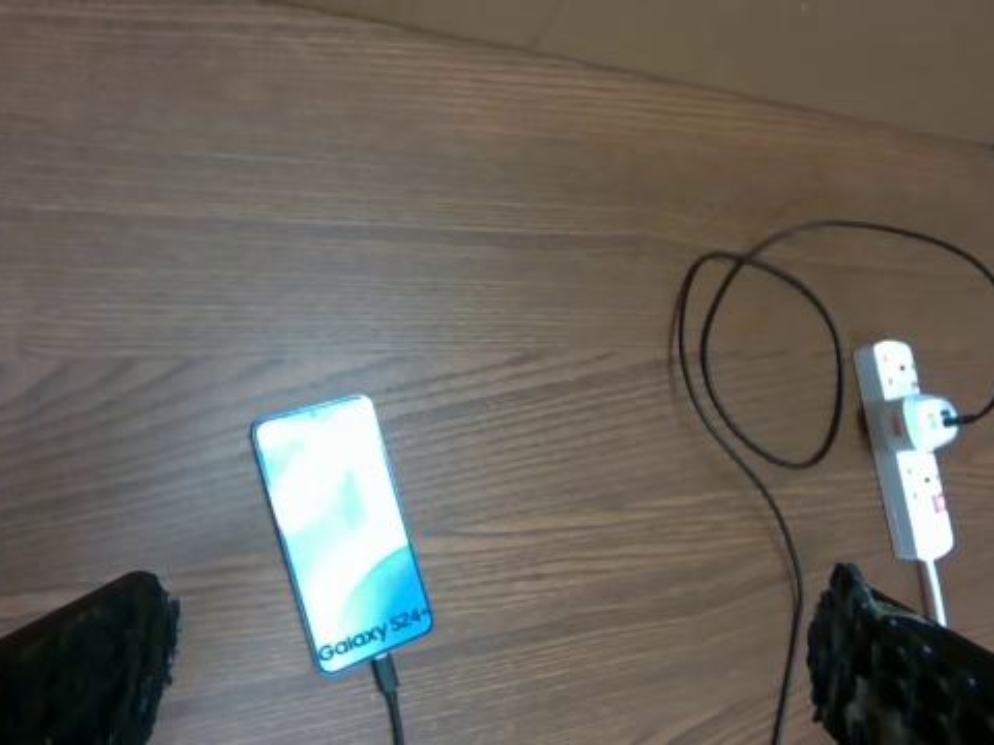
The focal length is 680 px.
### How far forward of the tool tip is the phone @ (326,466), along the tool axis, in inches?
11.0 inches

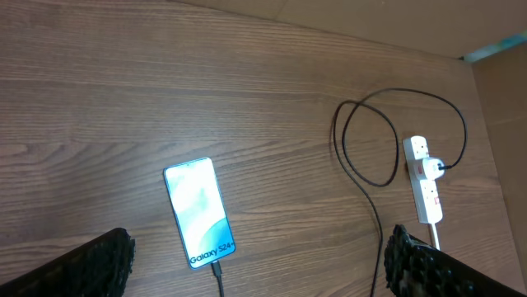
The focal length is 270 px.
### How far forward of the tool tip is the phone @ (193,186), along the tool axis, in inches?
11.0 inches

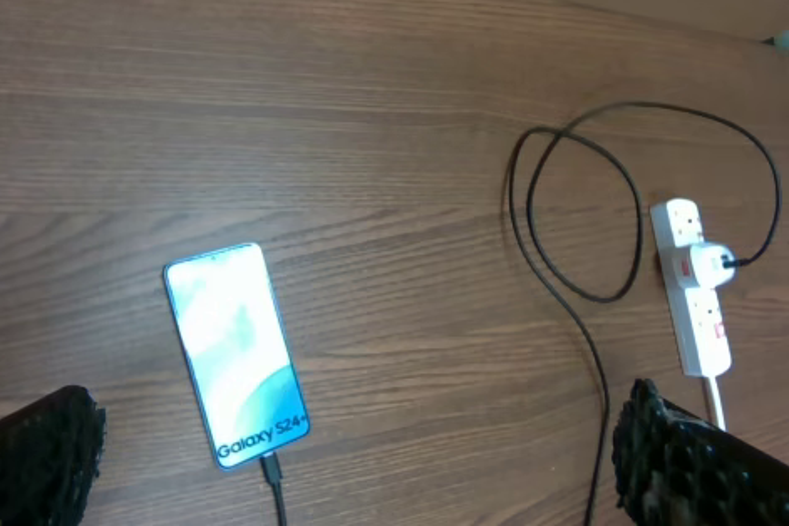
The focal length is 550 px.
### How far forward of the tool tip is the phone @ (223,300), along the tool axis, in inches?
11.0 inches

